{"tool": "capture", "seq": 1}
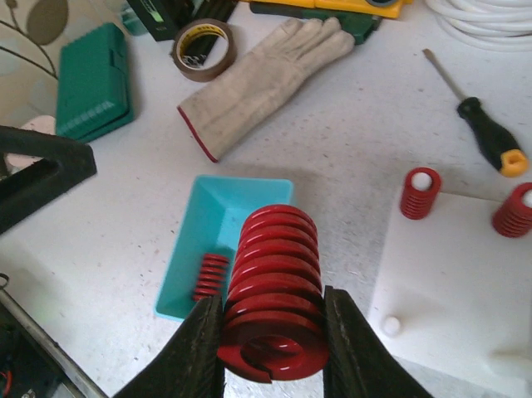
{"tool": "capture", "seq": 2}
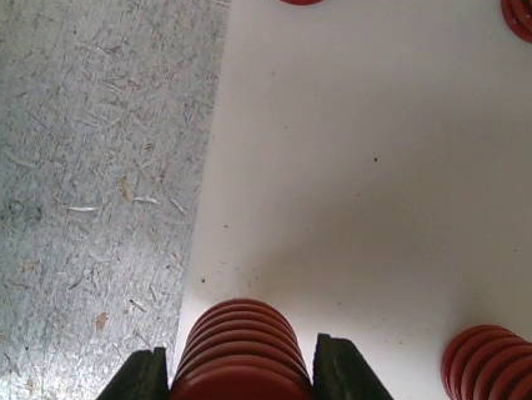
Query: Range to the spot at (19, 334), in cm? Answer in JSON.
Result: {"value_cm": 16.3}
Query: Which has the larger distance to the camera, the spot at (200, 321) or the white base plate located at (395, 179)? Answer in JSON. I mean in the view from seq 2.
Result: {"value": "white base plate located at (395, 179)"}
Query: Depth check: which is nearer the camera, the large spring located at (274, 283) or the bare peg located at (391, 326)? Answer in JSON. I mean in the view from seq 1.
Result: {"value": "large spring"}
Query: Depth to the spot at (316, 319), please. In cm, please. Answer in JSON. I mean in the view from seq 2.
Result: {"value_cm": 16.9}
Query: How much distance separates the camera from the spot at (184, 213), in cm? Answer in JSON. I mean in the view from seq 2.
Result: {"value_cm": 16.6}
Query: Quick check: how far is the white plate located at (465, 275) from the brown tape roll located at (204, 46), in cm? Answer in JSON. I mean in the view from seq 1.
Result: {"value_cm": 47.4}
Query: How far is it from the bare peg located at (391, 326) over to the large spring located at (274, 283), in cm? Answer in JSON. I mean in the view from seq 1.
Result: {"value_cm": 23.8}
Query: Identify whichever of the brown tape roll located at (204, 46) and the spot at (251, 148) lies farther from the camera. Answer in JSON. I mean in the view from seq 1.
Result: {"value": "brown tape roll located at (204, 46)"}
